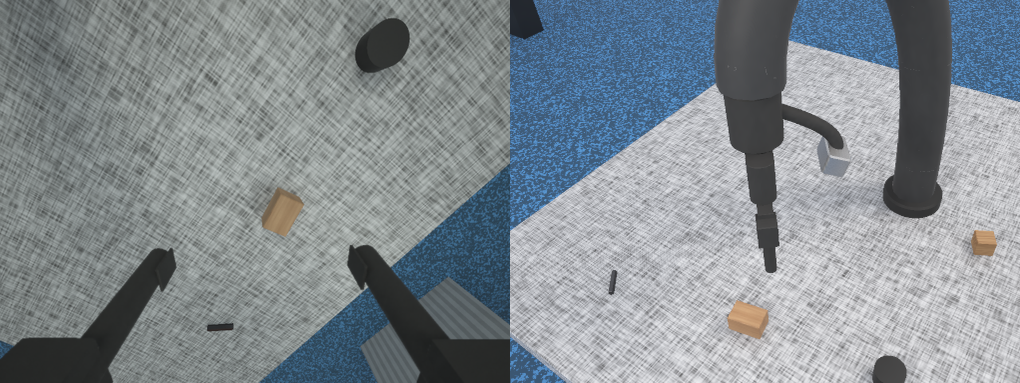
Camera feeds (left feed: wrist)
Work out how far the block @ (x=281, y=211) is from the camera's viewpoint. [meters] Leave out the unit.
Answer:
0.222
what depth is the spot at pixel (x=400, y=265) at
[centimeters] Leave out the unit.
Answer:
120.6
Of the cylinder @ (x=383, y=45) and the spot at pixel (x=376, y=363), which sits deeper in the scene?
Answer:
spot at pixel (x=376, y=363)
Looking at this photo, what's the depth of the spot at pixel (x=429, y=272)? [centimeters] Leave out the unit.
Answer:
122.7
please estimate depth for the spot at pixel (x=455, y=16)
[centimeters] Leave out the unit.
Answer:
19.1
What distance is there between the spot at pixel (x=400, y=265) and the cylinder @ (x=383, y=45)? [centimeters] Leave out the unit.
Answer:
137.8
